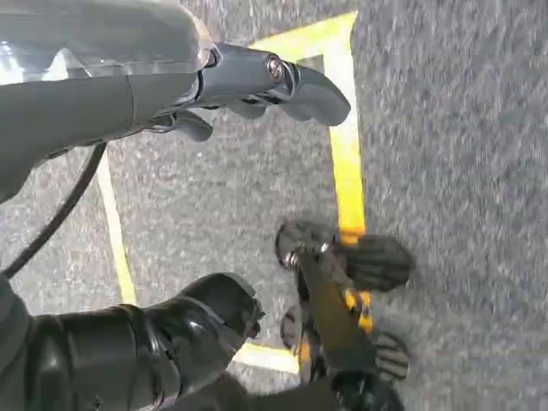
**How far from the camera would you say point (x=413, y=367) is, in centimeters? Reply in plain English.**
The distance from the camera to point (x=413, y=367) is 68.4 cm.

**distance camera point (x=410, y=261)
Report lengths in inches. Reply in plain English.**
The range from the camera to point (x=410, y=261) is 25.2 in.

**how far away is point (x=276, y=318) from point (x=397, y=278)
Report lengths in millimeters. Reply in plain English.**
Going straight from point (x=397, y=278) to point (x=276, y=318) covers 275 mm.

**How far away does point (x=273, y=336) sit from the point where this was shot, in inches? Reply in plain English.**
The range from the camera to point (x=273, y=336) is 31.3 in.

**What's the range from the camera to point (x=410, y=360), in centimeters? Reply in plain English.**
The range from the camera to point (x=410, y=360) is 68.1 cm.

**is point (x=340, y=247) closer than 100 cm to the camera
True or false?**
true

